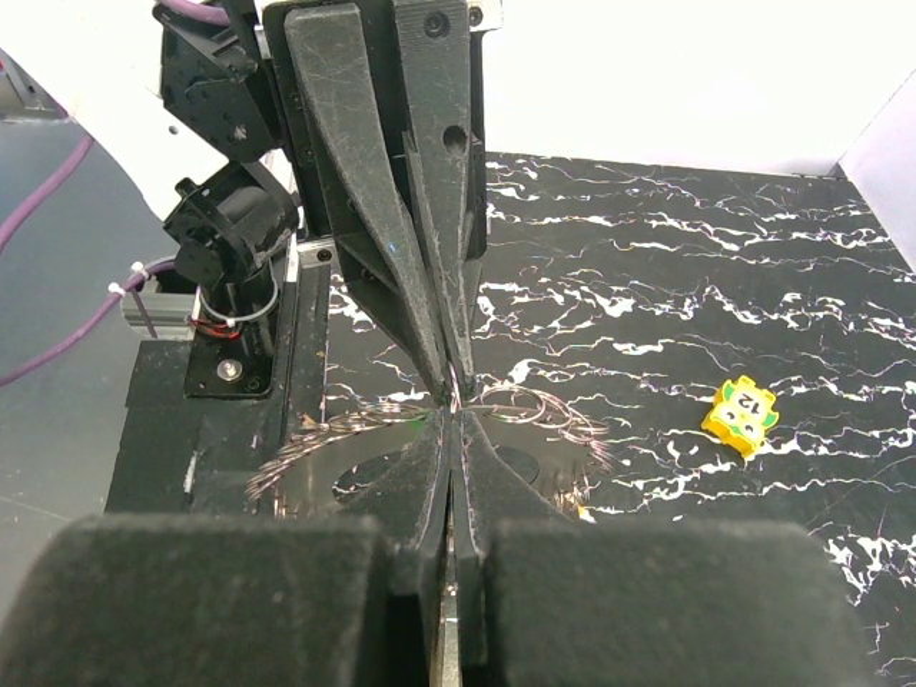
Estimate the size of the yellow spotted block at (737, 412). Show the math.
Physical size: about 5.0 cm
Opposite edges: (716, 398), (765, 430)
Size in the image = sqrt((765 - 716)^2 + (430 - 398)^2) = 59 px
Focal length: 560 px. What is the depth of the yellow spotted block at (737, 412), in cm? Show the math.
Distance from the camera = focal length * physical size / size in the image = 560 * 5.0 / 59 = 47.5 cm
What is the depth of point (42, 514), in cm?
39.3
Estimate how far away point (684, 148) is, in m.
0.774
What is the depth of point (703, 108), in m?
0.724
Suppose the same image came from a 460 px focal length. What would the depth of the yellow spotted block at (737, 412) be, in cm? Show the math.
Distance from the camera = focal length * physical size / size in the image = 460 * 5.0 / 59 = 39.0 cm
